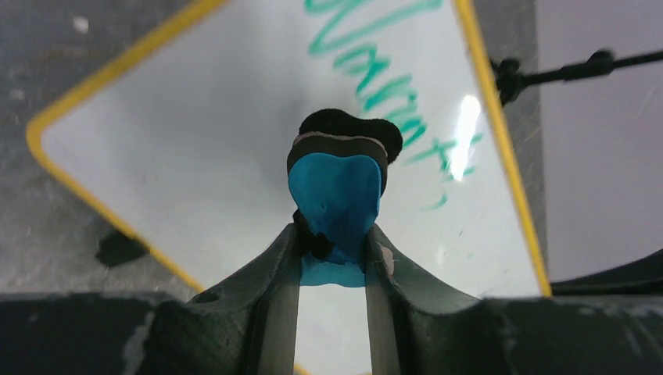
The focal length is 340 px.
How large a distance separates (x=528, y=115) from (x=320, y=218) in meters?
0.570

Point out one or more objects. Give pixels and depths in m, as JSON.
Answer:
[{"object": "eraser", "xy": [336, 191], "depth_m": 0.119}]

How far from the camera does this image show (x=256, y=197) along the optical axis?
0.203 meters

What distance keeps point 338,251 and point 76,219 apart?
181 millimetres

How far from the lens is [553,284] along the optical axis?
0.800ft

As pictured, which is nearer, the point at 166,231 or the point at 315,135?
the point at 315,135

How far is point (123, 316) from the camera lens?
33mm

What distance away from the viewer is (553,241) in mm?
672

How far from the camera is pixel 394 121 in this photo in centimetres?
17.1

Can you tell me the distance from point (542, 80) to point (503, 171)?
263 mm

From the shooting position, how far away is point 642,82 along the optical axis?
0.516 m

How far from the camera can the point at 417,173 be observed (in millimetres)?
186

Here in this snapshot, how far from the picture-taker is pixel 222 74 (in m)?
0.163

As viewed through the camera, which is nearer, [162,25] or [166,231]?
[166,231]

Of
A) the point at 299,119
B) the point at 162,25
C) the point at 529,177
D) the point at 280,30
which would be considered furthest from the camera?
the point at 529,177

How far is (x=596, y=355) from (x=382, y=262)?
68 millimetres

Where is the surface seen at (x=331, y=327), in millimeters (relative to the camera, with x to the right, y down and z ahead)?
(-4, 108, 261)

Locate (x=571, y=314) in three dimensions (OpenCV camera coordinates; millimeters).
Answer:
(23, 12, 33)
